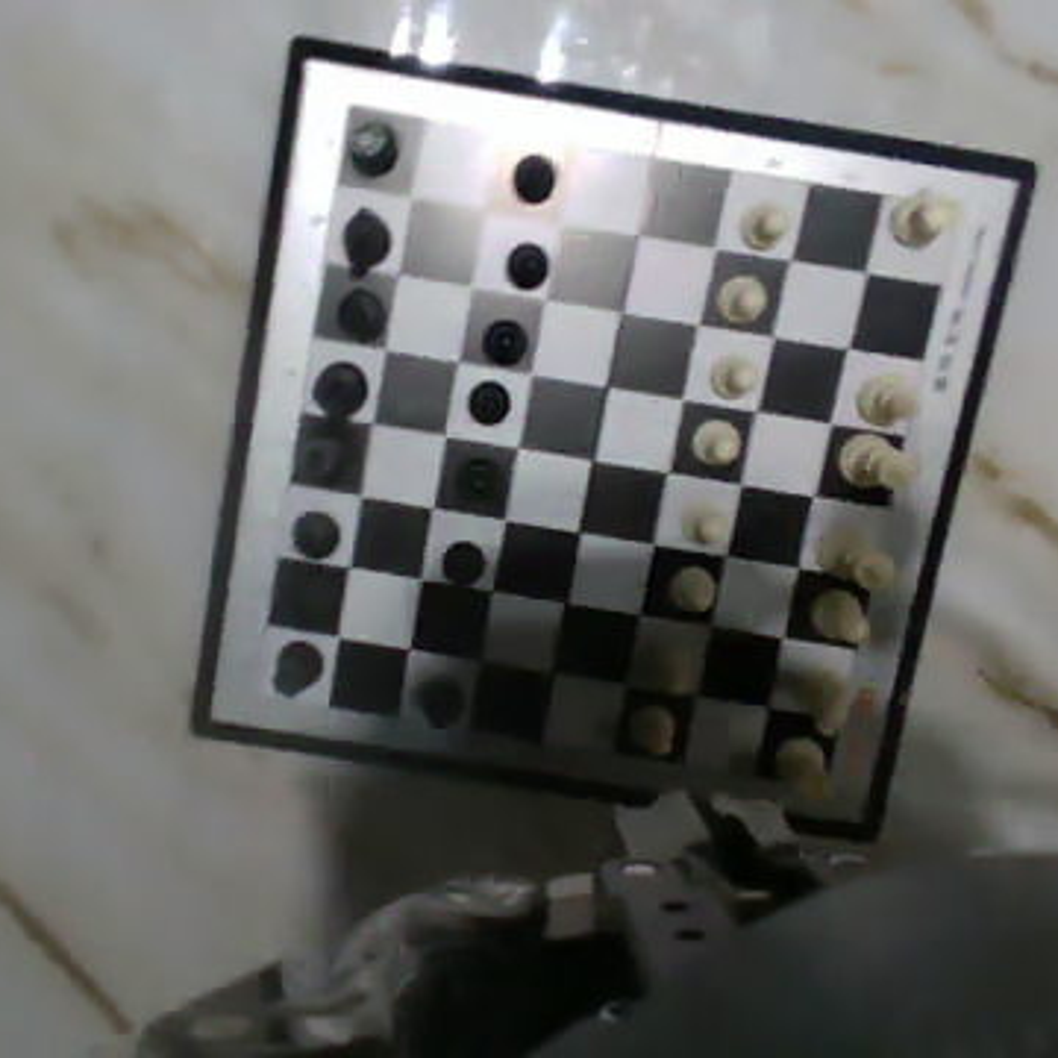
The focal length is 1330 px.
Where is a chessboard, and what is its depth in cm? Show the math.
Location: (627, 310)
Endpoints: (242, 385), (949, 503)
Size in pixels = √((949 - 242)² + (503 - 385)²) = 717 px
True size ≈ 22.0 cm
Distance = focal length × true size / size in pixels = 1330 × 22.0 / 717 = 40.8 cm
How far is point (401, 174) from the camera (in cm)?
38.6
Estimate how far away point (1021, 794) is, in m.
0.434
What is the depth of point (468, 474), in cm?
40.1
